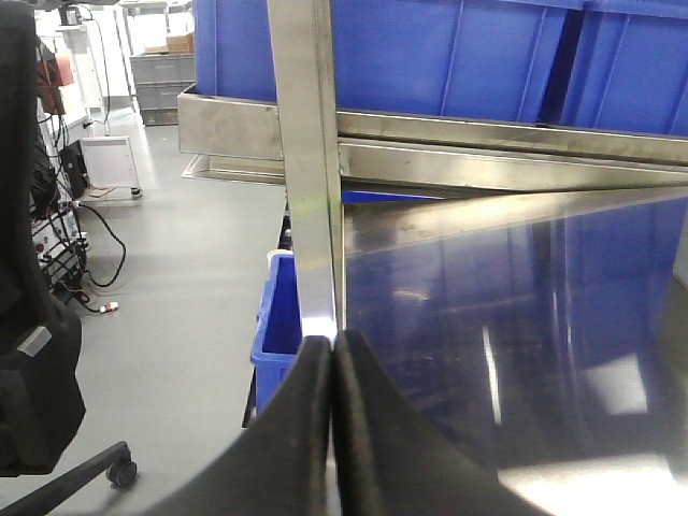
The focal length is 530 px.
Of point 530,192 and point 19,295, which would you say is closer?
point 530,192

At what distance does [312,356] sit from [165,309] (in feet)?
6.423

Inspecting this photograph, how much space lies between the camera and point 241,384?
156.1 cm

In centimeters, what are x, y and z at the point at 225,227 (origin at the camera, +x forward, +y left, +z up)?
(257.6, 53.5, 3.9)

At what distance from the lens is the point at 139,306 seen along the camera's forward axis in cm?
196.9

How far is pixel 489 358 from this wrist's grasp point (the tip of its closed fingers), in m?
0.267

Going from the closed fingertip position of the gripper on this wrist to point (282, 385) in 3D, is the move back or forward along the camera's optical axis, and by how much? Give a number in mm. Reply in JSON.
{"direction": "back", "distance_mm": 27}

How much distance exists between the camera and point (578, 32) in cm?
67.1

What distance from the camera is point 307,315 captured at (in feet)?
2.305

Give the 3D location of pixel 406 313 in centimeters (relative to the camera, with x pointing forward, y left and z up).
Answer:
(41.6, -5.5, -6.1)

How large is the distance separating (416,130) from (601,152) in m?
0.226

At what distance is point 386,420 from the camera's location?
8.2cm

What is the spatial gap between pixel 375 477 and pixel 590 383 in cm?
31.3

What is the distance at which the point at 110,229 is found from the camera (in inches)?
101.89

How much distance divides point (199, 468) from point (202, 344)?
50.3 centimetres

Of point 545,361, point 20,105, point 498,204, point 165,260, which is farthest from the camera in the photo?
point 165,260

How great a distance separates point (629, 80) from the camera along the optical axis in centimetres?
67.6

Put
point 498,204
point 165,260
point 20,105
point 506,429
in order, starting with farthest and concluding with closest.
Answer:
point 165,260 → point 20,105 → point 498,204 → point 506,429

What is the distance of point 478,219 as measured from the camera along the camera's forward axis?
0.577 m

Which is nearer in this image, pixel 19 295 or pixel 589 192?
pixel 589 192

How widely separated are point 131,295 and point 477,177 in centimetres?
173.4

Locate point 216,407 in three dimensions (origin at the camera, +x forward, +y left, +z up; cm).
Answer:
(148.0, 33.0, -47.8)

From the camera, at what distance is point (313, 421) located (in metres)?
0.082

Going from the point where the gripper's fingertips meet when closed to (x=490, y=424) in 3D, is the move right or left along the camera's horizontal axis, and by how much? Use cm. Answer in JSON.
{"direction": "right", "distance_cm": 8.9}

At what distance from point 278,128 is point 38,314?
0.505 meters

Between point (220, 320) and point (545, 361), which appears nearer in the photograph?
point (545, 361)

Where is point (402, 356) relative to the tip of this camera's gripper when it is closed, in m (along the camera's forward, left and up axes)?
(0.248, -0.046, -0.053)
